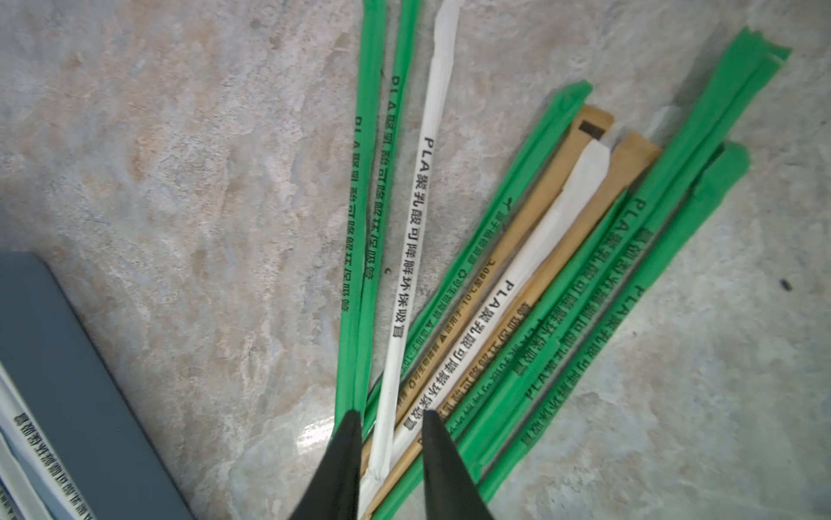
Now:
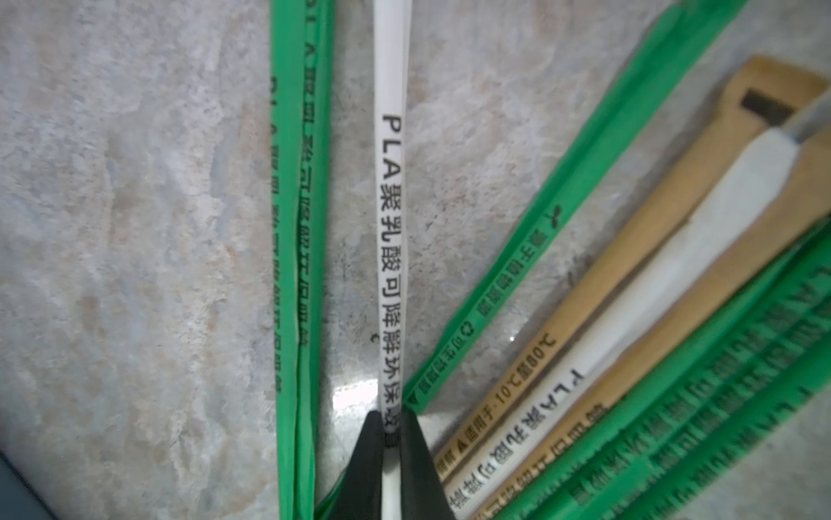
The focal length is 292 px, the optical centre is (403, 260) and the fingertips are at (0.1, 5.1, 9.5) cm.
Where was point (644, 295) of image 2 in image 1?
[543, 232]
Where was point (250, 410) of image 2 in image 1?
[301, 328]
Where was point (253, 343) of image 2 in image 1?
[308, 278]
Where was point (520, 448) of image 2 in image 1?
[480, 336]
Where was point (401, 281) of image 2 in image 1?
[419, 230]
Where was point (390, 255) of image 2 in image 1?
[416, 214]
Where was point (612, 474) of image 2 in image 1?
[536, 350]
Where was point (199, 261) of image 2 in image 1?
[278, 223]
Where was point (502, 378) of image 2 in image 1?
[466, 289]
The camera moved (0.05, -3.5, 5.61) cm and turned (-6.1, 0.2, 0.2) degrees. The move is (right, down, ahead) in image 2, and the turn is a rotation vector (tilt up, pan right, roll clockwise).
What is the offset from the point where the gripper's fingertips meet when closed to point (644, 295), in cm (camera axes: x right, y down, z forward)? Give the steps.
Match in image 1: (543, 232)
Lens distortion: small
With the camera's turn undone = (543, 232) rotated by (6.1, -0.2, -0.2) degrees = (544, 200)
Shift in x = 544 - 644 = -100 px
Pixels from centre = 544 - 403 = 141 px
Depth = (focal length × move right - pixels from centre × move ahead) / shift = (292 × 0.05 - 141 × 5.61) / (-100) = (14.6 - 791.01) / (-100) = -776.41 / (-100) = 7.8 cm
Right of the camera = (x - centre x) × depth / focal length = (644 - 403) × 7.8 / 292 = 6.4 cm
Down from the camera = (y - centre y) × depth / focal length = (295 - 260) × 7.8 / 292 = 0.9 cm
From the fingertips = (right, down, depth) - fingertips = (6.4, 0.9, 7.8) - (0.1, 5.1, 9.5) = (6.3, -4.2, -1.7) cm
Between the fingers? no
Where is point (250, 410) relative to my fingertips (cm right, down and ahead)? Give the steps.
Match in image 1: (301, 328)
Lens distortion: small
With the camera's turn undone = (301, 328) rotated by (6.1, -0.2, -0.2) degrees = (302, 296)
Shift in y = 296 - 410 = -114 px
Pixels from centre = 296 - 260 = 36 px
Depth = (focal length × move down - pixels from centre × move ahead) / shift = (292 × (-3.5) - 36 × 5.61) / (-114) = (-1022 - 201.96) / (-114) = -1223.96 / (-114) = 10.7 cm
Right of the camera ≈ -5.6 cm
Down from the camera ≈ 5.1 cm
From the fingertips = (right, down, depth) - fingertips = (-5.6, 5.1, 10.7) - (0.1, 5.1, 9.5) = (-5.7, 0.0, 1.2) cm
Between the fingers? no
